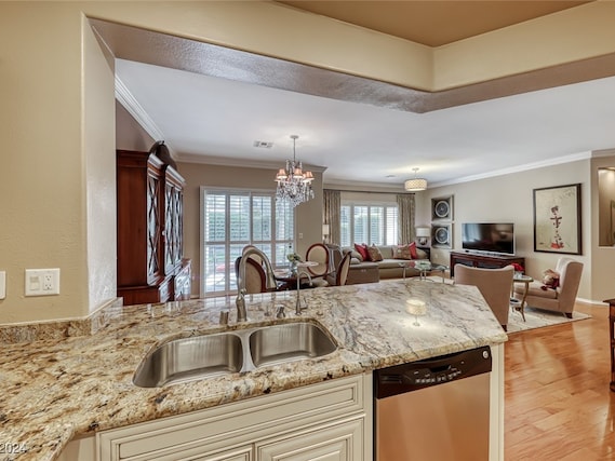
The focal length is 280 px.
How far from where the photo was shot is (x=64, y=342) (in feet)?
3.87

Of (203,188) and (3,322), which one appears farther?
(203,188)

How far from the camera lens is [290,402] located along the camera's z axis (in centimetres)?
96

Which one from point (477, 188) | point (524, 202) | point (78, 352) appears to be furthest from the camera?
point (477, 188)

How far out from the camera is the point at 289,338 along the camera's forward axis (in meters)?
1.53

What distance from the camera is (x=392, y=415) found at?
111 cm

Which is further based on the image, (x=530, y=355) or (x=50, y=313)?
(x=530, y=355)

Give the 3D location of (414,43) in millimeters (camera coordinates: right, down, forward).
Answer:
(685, -1193, 1800)

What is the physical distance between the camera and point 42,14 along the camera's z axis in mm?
1219

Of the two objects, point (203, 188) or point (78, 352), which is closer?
point (78, 352)

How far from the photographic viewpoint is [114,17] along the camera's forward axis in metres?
1.30

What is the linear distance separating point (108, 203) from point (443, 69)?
85.1 inches

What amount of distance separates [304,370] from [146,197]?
2.04 meters

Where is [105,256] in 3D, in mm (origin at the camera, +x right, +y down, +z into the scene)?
(-1025, 132, 1459)

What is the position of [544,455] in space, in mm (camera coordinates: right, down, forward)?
(1462, 1386, 1730)

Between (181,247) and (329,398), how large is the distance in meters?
3.46

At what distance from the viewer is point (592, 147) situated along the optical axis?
4406 millimetres

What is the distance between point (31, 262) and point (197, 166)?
4.35m

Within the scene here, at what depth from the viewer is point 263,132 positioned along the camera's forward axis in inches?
151

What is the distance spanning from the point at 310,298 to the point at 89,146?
1.43 m

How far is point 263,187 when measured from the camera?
5.69m

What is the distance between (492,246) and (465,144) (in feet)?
10.1

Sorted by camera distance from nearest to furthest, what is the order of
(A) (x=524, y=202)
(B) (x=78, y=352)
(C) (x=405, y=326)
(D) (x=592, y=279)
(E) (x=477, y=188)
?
(B) (x=78, y=352)
(C) (x=405, y=326)
(D) (x=592, y=279)
(A) (x=524, y=202)
(E) (x=477, y=188)
